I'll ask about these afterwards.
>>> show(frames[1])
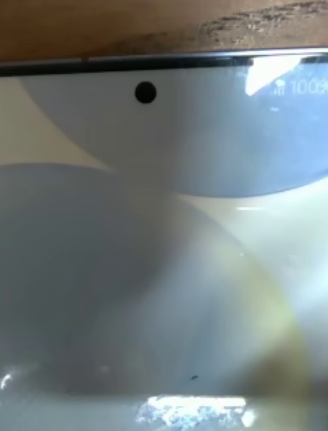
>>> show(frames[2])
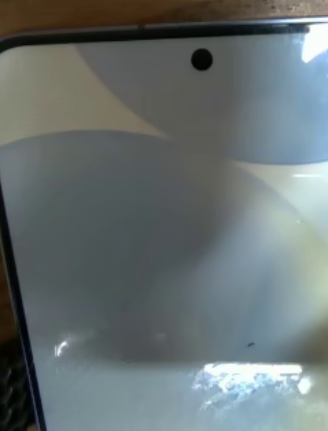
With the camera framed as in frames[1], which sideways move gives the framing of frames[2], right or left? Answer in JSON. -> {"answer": "left"}
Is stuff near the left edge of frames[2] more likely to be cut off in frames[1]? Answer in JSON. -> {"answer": "yes"}
